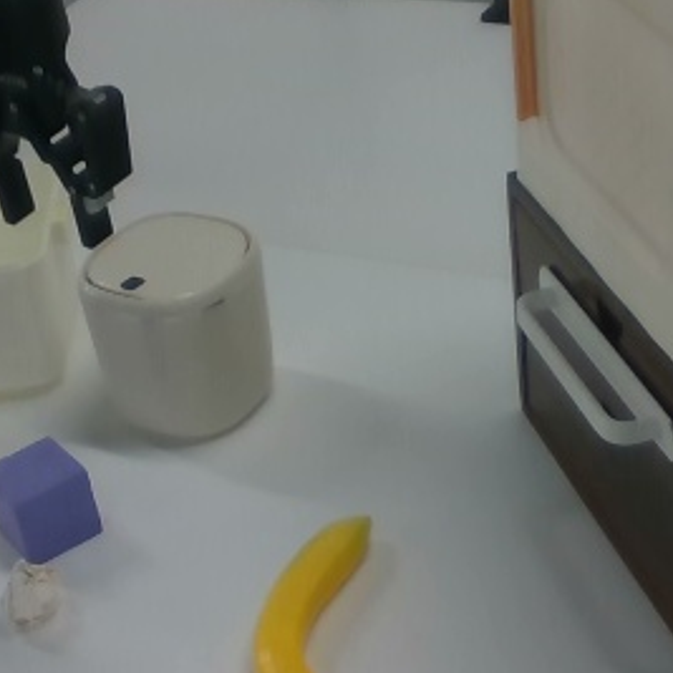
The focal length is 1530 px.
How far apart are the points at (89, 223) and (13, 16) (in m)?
0.136
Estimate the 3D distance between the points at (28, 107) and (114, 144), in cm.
5.3
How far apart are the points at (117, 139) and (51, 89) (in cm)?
4.6
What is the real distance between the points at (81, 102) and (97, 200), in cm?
7.0
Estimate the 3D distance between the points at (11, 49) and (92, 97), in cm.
5.0
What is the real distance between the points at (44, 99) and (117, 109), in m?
0.041
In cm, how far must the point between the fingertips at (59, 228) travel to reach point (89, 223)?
4.1
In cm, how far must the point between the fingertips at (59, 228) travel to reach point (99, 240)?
4.2
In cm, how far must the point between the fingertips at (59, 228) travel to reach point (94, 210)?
5.2
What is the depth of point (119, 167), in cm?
87.3
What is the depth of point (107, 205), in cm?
89.6
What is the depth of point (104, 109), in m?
0.840
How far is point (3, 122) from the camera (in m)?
0.885
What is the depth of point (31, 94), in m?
0.854
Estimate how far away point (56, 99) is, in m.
0.847
